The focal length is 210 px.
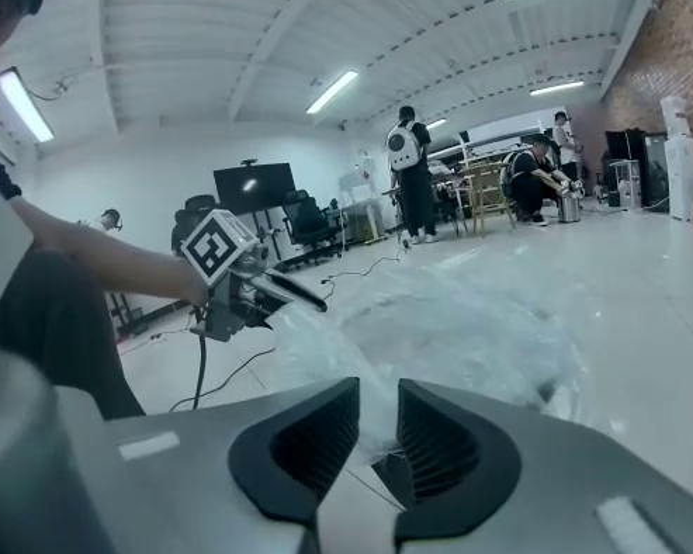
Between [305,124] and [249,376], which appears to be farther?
[305,124]

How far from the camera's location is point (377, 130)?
188.65 inches

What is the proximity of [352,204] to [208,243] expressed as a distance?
357.9cm

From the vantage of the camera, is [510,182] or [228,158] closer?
[510,182]

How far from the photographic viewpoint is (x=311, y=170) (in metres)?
4.090

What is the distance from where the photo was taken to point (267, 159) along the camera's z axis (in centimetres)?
354.1

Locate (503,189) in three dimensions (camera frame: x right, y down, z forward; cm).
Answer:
(193.8, -113.7, 211.8)

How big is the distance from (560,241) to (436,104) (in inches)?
188.73

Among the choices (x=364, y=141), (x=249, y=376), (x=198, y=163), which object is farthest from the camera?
(x=364, y=141)

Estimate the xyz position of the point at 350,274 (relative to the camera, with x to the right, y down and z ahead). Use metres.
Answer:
(0.034, -0.019, 1.811)

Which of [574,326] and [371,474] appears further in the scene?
[574,326]

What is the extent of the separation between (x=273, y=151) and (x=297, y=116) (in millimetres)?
953

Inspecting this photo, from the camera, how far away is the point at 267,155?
3.535m

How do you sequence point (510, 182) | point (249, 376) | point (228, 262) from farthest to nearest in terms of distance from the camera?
point (510, 182), point (249, 376), point (228, 262)

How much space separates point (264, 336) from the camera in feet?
3.292

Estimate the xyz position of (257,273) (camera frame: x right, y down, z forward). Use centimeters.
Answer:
(-12.0, -0.5, 28.5)

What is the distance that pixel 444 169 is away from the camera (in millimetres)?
2037

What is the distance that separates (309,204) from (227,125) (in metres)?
2.081

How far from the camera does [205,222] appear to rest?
24.1cm

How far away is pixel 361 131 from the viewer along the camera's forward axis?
463.8cm

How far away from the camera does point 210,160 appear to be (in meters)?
2.952

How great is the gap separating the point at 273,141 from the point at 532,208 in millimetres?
4271

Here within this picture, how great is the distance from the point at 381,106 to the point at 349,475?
5.566m
